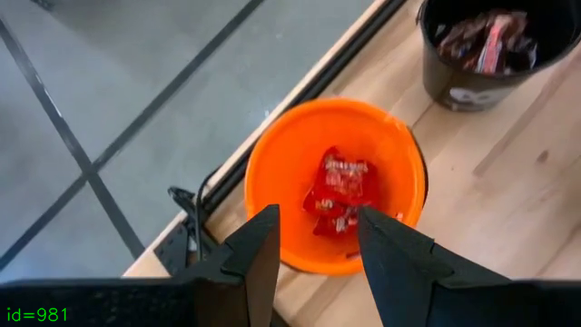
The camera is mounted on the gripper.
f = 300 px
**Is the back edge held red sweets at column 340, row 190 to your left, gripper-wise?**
Nope.

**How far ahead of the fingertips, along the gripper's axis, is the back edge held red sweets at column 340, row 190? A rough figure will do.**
229 millimetres.

